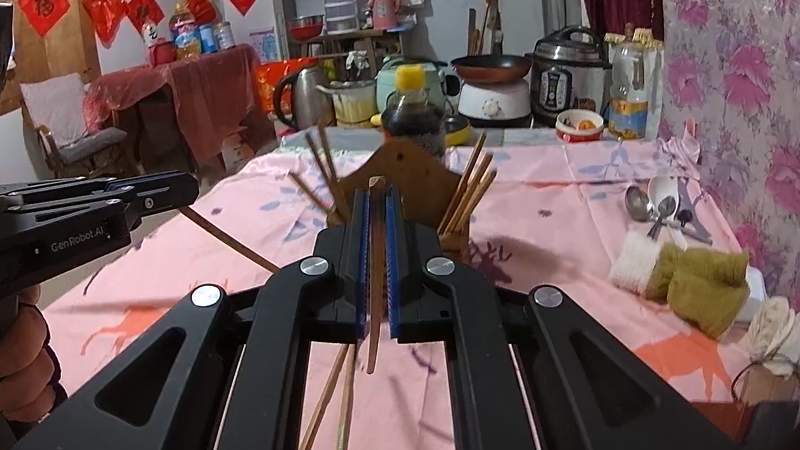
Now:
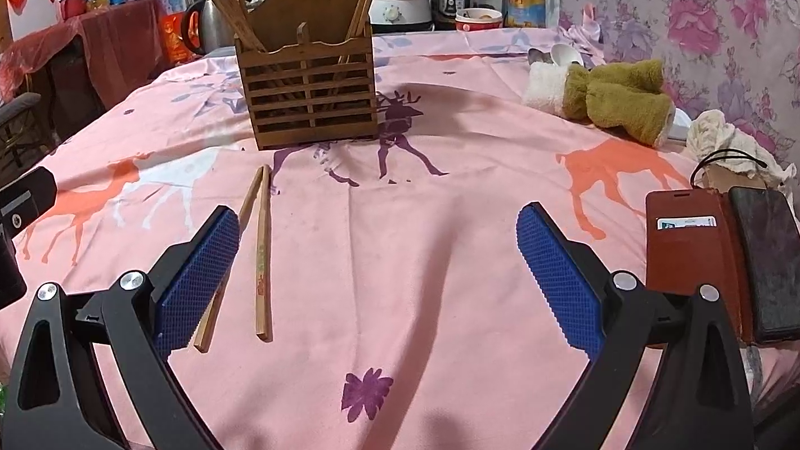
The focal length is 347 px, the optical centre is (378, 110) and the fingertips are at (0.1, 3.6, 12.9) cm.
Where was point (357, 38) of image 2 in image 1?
[454, 235]
